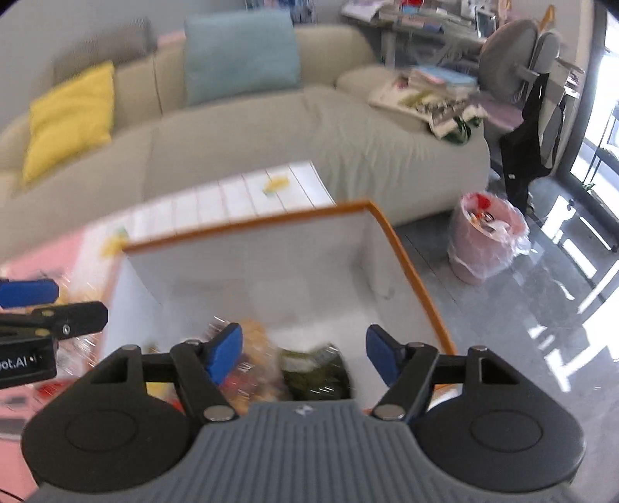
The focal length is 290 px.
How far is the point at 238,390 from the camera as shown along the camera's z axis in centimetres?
24.2

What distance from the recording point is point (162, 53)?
87.2cm

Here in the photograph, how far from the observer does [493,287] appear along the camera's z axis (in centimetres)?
84.4

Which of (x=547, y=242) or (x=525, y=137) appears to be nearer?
(x=525, y=137)

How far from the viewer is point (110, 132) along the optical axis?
79.8 centimetres

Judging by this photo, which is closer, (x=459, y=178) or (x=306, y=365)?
(x=306, y=365)

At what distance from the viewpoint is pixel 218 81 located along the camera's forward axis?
0.882 metres

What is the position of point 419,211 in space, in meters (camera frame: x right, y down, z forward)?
(0.339, -0.148, 0.810)

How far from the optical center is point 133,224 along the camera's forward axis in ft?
1.621

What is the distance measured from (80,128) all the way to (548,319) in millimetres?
1804

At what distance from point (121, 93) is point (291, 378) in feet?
4.059

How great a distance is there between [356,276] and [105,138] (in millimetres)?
971

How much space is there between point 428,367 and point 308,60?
130.4 cm

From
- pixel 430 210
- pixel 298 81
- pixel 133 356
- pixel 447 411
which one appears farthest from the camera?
pixel 298 81

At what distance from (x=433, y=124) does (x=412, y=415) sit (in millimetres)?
868

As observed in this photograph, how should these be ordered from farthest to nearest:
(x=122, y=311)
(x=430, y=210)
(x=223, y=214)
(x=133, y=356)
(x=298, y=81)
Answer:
(x=298, y=81) → (x=430, y=210) → (x=223, y=214) → (x=122, y=311) → (x=133, y=356)

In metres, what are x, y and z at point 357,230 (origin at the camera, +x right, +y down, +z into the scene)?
(0.061, -0.036, 0.342)

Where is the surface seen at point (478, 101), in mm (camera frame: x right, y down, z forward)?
(604, -559, 769)

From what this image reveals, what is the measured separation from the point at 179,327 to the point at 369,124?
711 millimetres

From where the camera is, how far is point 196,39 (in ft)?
2.639

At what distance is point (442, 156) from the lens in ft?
2.393

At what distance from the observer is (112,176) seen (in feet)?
2.084

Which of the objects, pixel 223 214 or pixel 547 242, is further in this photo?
pixel 547 242
